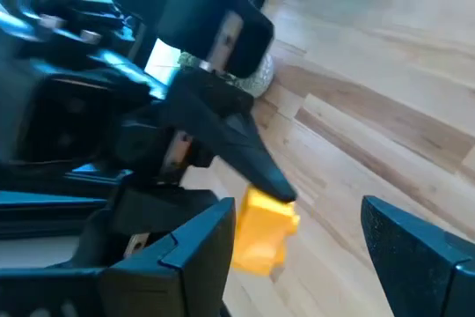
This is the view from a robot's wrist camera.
Tell me which way, left or right, the TCP should go for the block located at [262, 231]. Use a full sentence. With the gripper as reference, the block located at [262, 231] sits to the left.
If the hand keeps moving straight where it points, how far until the fingertips are level with the block located at [262, 231]? Use a full sentence. The fingertips would draw even with the block located at [262, 231] after a forward move of 1.4 centimetres.
In the gripper's own coordinates, how far up or down is the block located at [262, 231] from its approach axis? Use a full sentence. In the gripper frame, the vertical correction needed to align with the block located at [262, 231] is 2.0 centimetres down.
